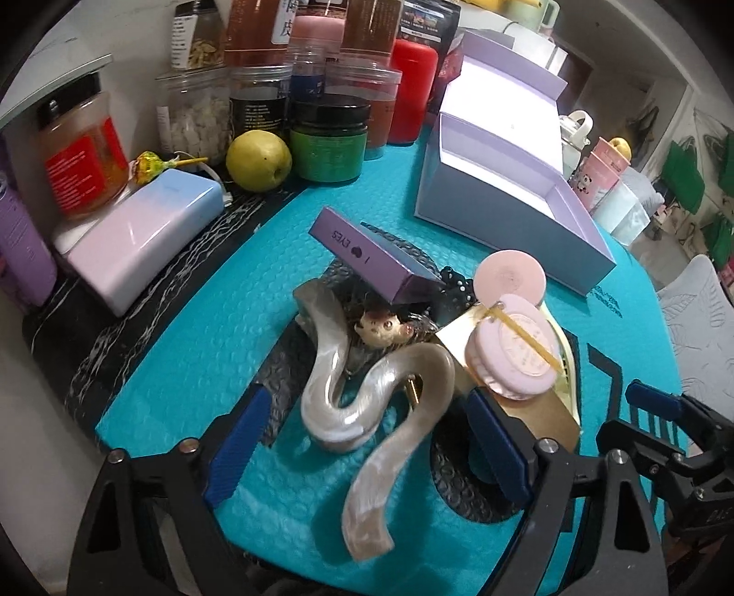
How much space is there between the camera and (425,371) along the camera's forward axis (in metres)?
0.107

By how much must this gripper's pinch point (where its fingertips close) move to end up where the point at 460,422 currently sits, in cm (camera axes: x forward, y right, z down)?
(0.9, 5.2, 2.7)

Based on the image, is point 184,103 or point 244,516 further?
point 184,103

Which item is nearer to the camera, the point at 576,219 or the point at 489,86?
the point at 576,219

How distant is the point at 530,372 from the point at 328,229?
0.110 metres

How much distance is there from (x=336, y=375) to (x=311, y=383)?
10 mm

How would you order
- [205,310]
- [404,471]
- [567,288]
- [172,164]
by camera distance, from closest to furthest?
[404,471] → [205,310] → [172,164] → [567,288]

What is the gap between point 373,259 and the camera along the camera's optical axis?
0.347 ft

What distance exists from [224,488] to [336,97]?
0.288 meters

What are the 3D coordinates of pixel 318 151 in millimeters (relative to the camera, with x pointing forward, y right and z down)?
(211, -41, -135)

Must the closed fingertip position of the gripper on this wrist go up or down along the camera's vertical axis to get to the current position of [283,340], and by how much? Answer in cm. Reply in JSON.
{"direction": "up", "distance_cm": 1.9}

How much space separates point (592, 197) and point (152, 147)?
2.397 ft

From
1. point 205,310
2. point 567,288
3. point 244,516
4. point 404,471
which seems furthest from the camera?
point 567,288

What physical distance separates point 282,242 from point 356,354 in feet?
0.369

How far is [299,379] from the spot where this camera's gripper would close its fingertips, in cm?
3.3

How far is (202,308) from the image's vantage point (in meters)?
0.147

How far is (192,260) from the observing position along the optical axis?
167 mm

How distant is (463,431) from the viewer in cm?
13.7

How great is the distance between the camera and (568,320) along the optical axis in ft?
0.715

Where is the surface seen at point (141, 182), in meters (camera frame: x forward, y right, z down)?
(0.150, -0.176, -0.101)

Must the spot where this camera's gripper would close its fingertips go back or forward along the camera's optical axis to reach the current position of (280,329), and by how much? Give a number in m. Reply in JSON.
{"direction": "forward", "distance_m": 0.019}

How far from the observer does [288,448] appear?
0.114 m

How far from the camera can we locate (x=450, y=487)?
0.118 metres

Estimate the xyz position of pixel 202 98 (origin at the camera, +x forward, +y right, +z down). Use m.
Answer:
(0.172, -0.152, -0.198)

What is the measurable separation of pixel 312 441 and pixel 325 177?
21.2 centimetres

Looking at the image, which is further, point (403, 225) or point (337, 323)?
point (403, 225)

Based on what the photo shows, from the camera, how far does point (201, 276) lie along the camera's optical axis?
161 mm
